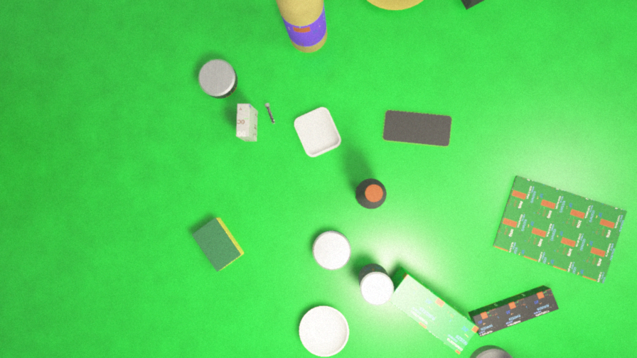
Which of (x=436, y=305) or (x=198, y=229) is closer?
(x=436, y=305)

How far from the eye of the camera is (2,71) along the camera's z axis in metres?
1.056

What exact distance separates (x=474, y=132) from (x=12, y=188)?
42.74 inches

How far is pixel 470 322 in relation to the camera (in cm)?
85.8

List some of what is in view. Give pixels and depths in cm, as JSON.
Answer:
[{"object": "phone", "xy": [416, 128], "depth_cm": 97.6}, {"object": "sponge", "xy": [217, 243], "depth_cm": 96.8}, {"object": "can", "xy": [217, 79], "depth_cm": 98.3}, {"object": "bowl", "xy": [323, 331], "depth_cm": 97.4}]

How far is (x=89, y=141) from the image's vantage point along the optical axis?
1.033 metres

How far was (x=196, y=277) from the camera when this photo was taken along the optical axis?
1002mm

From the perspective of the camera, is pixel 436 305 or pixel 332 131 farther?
pixel 332 131

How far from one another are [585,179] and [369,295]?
543mm

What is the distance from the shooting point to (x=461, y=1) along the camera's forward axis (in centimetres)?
99.0

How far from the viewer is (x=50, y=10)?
3.459 ft

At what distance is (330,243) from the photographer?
0.951 meters

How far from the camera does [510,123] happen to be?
3.185ft

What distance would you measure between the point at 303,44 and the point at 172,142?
0.378 metres

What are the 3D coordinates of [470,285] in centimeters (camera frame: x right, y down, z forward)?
(33.3, 23.5, 96.1)

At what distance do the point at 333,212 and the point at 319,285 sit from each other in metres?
0.167

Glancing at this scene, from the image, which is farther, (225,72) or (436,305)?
(225,72)

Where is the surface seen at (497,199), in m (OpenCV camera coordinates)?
(0.395, 0.046, 0.965)
